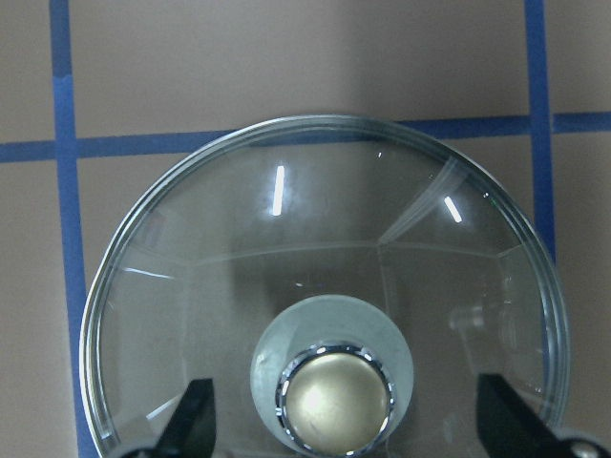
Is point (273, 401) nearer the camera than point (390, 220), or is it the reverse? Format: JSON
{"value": "point (273, 401)"}

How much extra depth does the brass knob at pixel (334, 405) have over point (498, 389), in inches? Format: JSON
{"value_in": 1}

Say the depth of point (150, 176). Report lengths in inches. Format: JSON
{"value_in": 9}

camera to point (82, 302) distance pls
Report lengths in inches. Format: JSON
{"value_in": 9}

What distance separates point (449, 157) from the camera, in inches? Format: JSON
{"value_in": 9}

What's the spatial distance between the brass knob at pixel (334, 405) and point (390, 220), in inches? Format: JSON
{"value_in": 4}

